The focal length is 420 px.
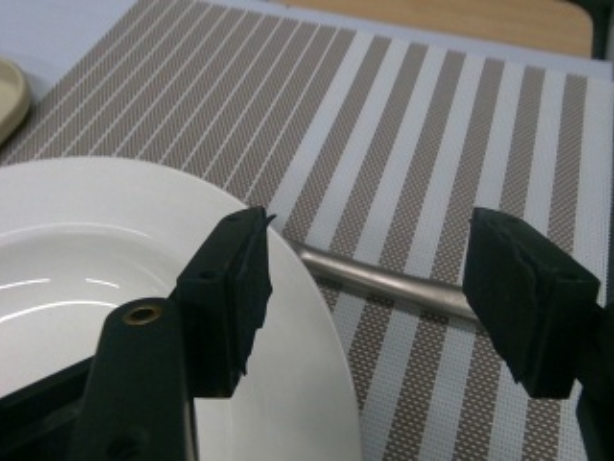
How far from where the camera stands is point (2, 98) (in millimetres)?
238

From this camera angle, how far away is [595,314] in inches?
2.60

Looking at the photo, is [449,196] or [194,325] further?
[449,196]

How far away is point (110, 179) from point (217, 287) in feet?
0.369

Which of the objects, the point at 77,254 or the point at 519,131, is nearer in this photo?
the point at 77,254

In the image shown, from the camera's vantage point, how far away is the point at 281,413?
0.124m

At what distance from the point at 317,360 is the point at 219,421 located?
4.1 cm

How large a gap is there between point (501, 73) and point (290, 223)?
0.490ft

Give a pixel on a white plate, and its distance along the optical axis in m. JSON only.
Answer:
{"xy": [73, 260], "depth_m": 0.167}

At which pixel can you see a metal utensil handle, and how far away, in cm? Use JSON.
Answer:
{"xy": [380, 279], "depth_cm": 16.9}

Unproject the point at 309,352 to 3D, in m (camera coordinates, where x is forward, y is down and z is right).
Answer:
(0.129, 0.038, 0.001)

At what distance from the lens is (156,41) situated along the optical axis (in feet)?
0.863

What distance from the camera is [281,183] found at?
0.201 metres

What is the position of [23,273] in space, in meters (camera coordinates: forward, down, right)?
(0.168, 0.017, -0.109)

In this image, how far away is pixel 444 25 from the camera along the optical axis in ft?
0.871

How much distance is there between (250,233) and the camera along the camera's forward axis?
0.091 metres

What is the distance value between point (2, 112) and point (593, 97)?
318 mm

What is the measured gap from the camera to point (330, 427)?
11.8 centimetres

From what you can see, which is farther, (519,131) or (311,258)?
(519,131)
